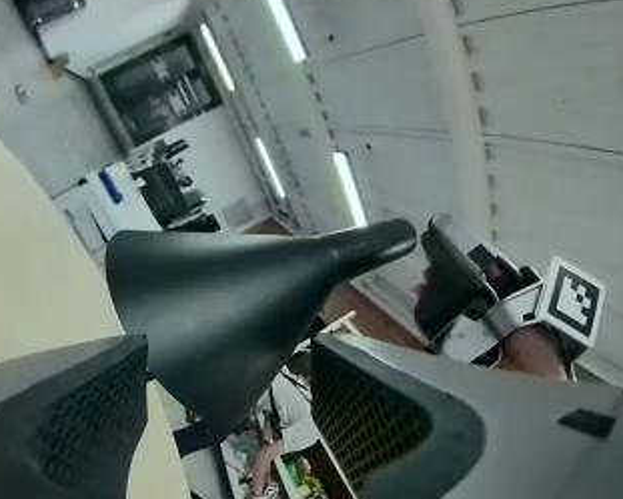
What's the distance to the spot at (287, 95) from the camera position? In m, please. No need to be exact.
Answer: That's 3.9 m.
please estimate depth for the spot at (481, 95)
In m, please. No need to be exact.
Answer: Depth: 1.8 m.
Say how far the spot at (287, 95) is from the spot at (481, 95). In m, please. No need to be exact.
Answer: It's about 2.9 m.
